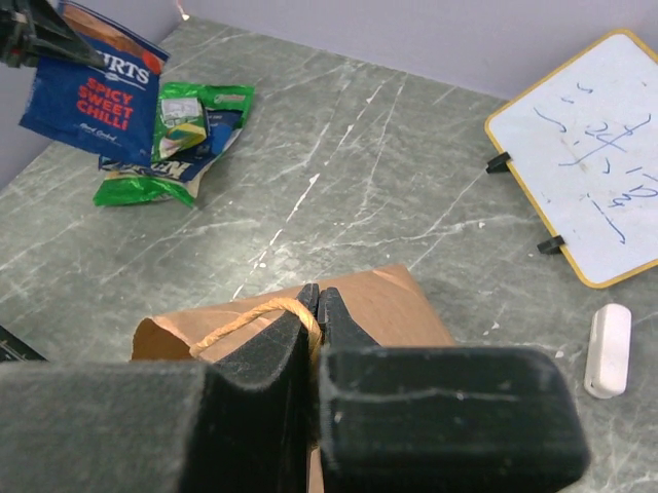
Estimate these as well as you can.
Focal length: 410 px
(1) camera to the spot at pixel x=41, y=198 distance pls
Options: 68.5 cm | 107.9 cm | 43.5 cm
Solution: 68.5 cm
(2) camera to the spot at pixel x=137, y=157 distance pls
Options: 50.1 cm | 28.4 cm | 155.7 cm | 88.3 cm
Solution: 50.1 cm
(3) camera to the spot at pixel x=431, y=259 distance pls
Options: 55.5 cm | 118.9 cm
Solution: 55.5 cm
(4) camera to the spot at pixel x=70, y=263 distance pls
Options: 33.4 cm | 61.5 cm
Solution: 61.5 cm
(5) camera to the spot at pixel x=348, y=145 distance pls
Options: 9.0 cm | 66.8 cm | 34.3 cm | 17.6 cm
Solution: 66.8 cm
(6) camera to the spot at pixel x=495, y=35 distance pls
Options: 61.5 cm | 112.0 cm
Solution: 61.5 cm
